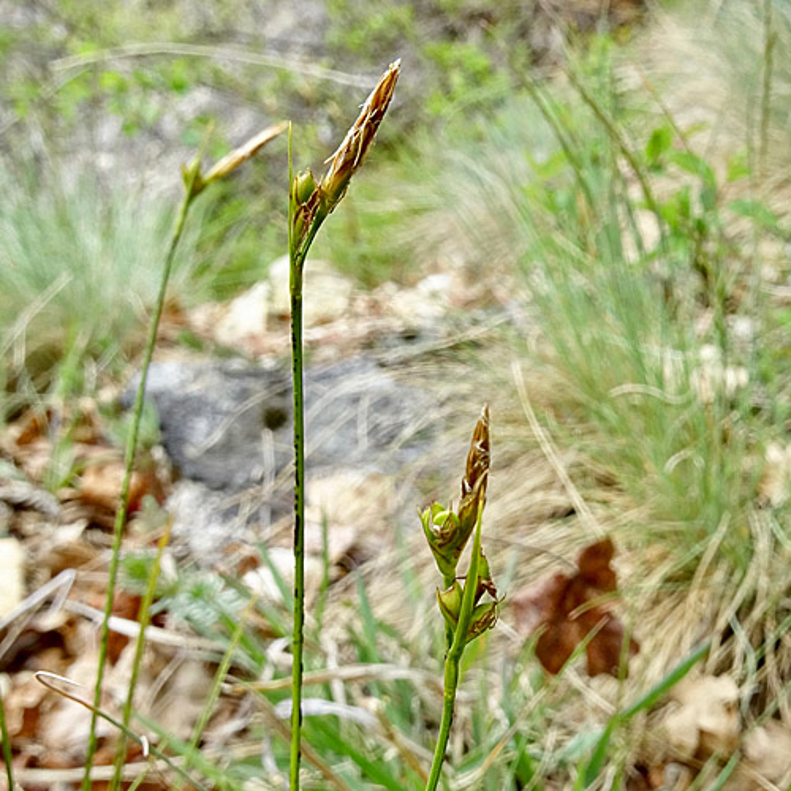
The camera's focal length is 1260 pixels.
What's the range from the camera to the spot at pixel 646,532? Roughly 13.3 in from the viewpoint.
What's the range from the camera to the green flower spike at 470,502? Roughly 5.7 in from the viewpoint.
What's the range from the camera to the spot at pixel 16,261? Roughly 27.6 in from the viewpoint.
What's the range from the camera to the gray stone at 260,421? Roughly 19.6 in from the viewpoint.
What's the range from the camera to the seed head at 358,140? Roughly 5.6 in from the viewpoint.
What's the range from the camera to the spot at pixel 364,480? Roughly 17.5 in from the viewpoint.
